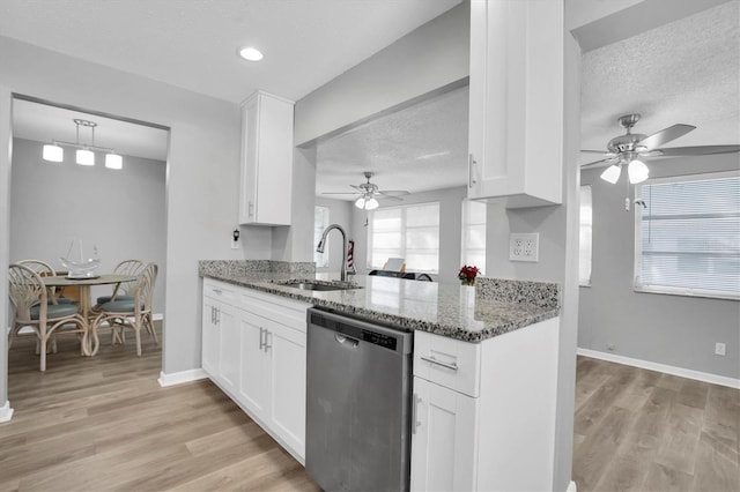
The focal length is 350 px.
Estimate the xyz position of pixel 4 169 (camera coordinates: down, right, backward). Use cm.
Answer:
(-49, -235, -223)

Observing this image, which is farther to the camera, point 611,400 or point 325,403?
point 611,400

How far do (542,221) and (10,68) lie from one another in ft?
11.1

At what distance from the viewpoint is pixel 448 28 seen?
1.86 meters

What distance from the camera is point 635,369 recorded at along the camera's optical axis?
393cm

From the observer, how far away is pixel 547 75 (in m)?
1.38

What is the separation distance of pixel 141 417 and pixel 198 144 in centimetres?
214

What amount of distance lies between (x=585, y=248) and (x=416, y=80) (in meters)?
3.75

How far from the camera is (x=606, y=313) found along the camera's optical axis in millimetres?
4336

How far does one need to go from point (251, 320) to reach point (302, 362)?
635mm

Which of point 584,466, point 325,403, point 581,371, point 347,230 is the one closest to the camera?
point 325,403

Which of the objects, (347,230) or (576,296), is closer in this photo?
(576,296)

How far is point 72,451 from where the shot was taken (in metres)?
1.92

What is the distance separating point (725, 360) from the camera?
3.54 meters

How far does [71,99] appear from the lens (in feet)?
8.14

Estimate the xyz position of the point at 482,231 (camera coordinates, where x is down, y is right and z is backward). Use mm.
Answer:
(-280, 2186, -6730)

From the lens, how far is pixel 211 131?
3090 millimetres

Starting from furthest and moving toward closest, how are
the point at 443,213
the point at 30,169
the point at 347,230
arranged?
the point at 347,230
the point at 443,213
the point at 30,169

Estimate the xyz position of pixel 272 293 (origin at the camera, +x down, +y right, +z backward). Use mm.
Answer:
(270, -550, -1953)

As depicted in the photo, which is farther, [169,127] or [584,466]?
[169,127]

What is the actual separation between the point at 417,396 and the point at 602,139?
384cm

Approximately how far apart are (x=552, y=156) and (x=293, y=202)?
87.5 inches

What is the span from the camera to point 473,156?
1384mm
